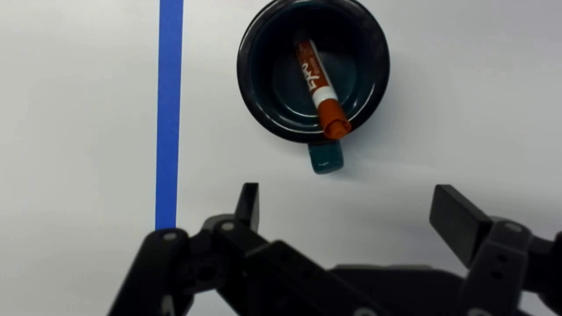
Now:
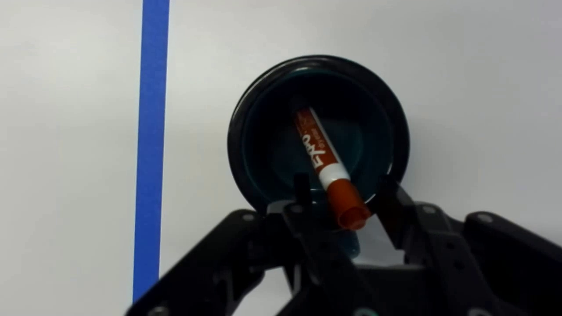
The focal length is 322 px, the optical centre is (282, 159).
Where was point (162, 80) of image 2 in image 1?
[180, 12]
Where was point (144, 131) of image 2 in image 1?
[163, 59]
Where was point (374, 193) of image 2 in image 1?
[357, 112]
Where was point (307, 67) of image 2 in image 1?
[307, 0]
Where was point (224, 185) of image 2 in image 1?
[233, 111]
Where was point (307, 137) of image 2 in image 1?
[305, 65]
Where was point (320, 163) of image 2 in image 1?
[314, 86]
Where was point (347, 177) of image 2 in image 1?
[335, 98]
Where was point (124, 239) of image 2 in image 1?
[147, 154]
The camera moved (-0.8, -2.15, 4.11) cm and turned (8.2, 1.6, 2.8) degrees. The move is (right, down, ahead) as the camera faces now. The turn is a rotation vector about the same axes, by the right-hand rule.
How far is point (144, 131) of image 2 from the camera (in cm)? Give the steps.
In image 1: (163, 59)
Lens distortion: small
With the camera's turn undone = (163, 59) rotated by (-8.2, -1.6, -2.8) degrees = (153, 113)
Parallax in y = 113 - 131 = -18 px
Pixels from centre = 113 - 159 = -46 px
Depth = (focal length * move down - pixels from centre * move ahead) / parallax = (322 * (-2.15) - (-46) * 4.11) / (-18) = (-692.3 - (-189.06)) / (-18) = -503.24 / (-18) = 28.0 cm
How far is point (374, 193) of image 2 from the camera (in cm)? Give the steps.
In image 1: (357, 112)
Lens distortion: small
With the camera's turn undone = (357, 112) rotated by (-8.2, -1.6, -2.8) degrees = (346, 155)
Parallax in y = 155 - 193 = -38 px
Pixels from centre = 155 - 159 = -4 px
Depth = (focal length * move down - pixels from centre * move ahead) / parallax = (322 * (-2.15) - (-4) * 4.11) / (-38) = (-692.3 - (-16.44)) / (-38) = -675.86 / (-38) = 17.8 cm
